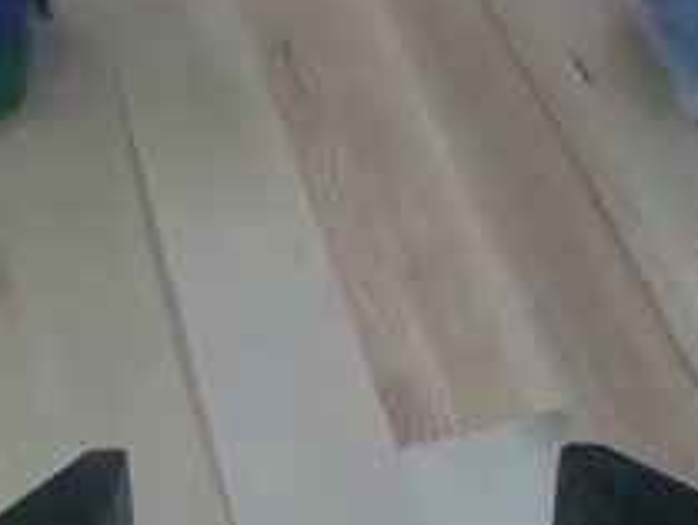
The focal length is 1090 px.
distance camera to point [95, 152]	12.8in
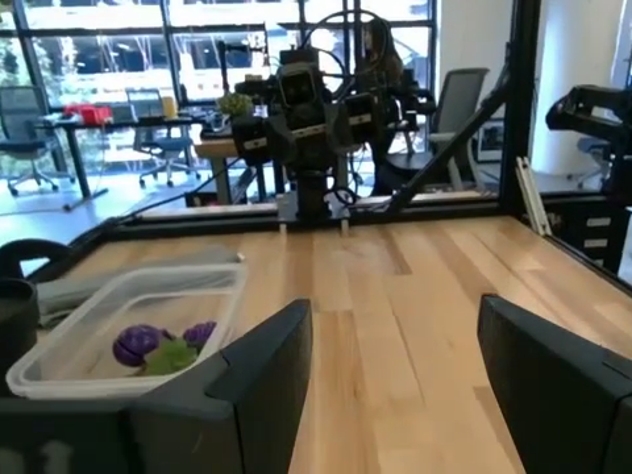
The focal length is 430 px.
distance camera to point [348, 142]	22.3in
